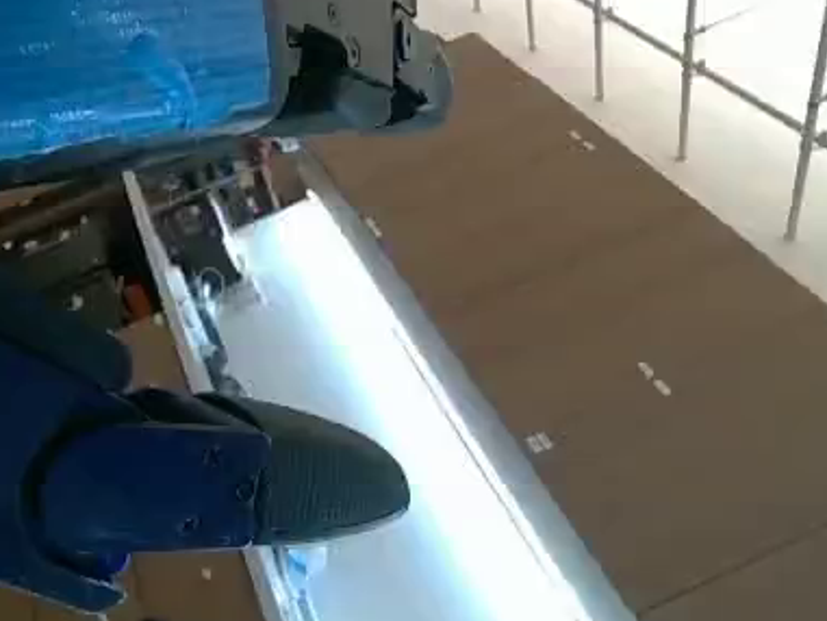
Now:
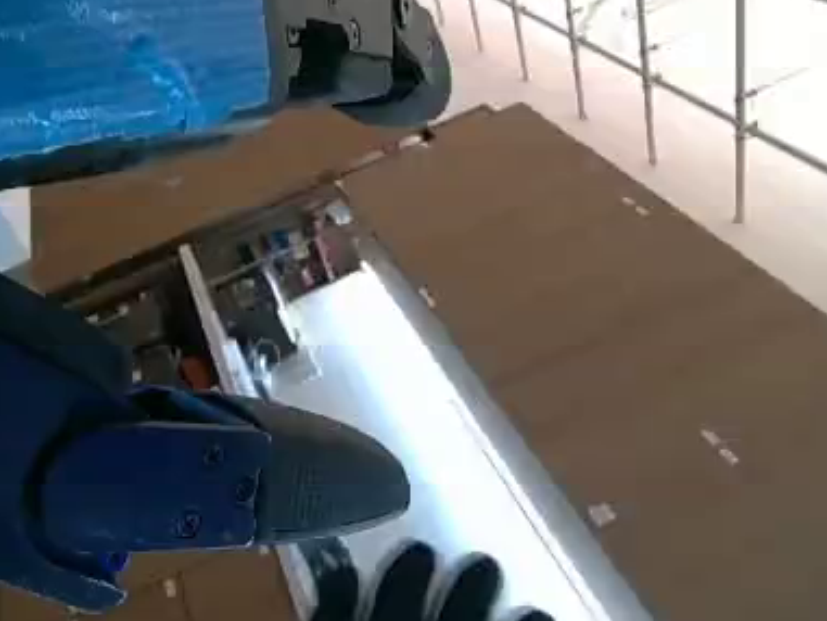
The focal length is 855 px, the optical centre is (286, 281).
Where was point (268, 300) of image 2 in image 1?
[212, 228]
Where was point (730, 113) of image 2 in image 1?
[678, 51]
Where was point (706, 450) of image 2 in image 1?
[641, 383]
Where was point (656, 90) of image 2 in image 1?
[607, 25]
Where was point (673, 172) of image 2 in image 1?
[620, 108]
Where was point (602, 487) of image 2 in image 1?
[541, 416]
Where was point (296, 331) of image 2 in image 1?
[240, 259]
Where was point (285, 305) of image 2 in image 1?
[230, 233]
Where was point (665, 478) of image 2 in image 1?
[601, 409]
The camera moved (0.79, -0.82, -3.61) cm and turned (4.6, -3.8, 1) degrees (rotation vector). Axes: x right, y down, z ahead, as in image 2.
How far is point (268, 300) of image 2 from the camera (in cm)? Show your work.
In image 1: (212, 228)
Lens distortion: small
With the camera's turn undone = (212, 228) rotated by (-4.6, 3.8, -1) degrees = (269, 298)
Parallax in y = 298 - 300 = -2 px, too small to triangulate
Depth by eye ≈ 332.4 cm
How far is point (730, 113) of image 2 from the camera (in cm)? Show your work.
In image 1: (678, 51)
Lens distortion: small
With the camera's turn undone = (678, 51) rotated by (-4.6, 3.8, -1) degrees = (737, 110)
Parallax in x = 737 - 730 = 7 px, too small to triangulate
Depth by eye ≈ 326.4 cm
